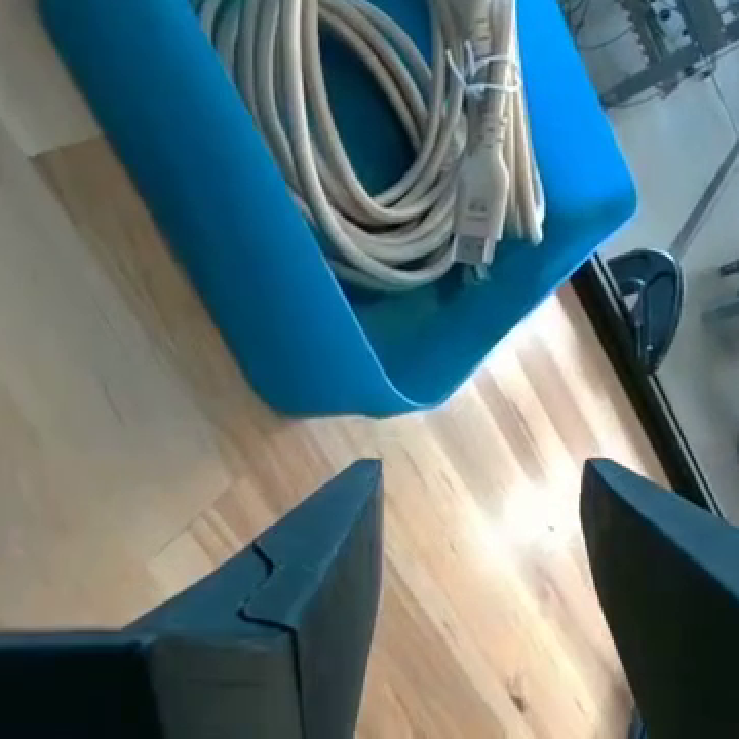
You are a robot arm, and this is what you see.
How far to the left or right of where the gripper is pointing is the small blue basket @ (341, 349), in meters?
Probably 0.037 m to the left.
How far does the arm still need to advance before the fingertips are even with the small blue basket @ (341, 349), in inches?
Close to 3.5 in.
